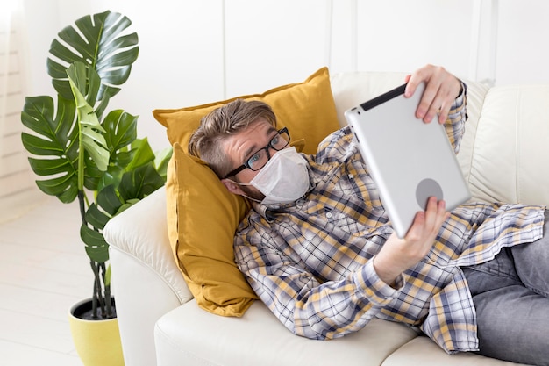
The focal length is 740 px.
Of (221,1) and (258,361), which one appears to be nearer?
(258,361)

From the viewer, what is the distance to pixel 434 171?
1.36 meters

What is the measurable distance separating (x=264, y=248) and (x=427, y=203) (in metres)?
0.51

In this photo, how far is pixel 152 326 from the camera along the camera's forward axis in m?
1.76

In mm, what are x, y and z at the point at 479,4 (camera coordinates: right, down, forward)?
(711, -618, 2582)

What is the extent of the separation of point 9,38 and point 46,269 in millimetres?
1157

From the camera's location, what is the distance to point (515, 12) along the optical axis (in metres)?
2.82

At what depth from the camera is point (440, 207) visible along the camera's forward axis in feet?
4.30

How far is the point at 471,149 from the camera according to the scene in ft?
6.57

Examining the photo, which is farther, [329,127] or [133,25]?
[133,25]

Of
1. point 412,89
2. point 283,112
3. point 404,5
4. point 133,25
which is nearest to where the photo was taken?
point 412,89

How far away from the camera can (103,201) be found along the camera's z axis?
2041 mm

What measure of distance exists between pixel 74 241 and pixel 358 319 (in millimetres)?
2053

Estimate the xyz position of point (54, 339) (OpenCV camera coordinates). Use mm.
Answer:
(-727, 517, 2461)

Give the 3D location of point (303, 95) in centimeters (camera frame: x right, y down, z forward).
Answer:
(8, -25, 213)

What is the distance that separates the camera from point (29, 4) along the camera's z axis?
362 cm

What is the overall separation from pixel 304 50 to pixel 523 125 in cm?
150

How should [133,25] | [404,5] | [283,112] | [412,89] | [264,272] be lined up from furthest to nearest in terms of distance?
[133,25], [404,5], [283,112], [264,272], [412,89]

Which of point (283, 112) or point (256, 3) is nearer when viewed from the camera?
point (283, 112)

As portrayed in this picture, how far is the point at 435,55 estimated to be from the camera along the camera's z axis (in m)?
3.04

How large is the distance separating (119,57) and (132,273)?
2.49ft

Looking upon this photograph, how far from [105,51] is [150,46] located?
1.46m

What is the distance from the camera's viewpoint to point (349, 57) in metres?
3.19
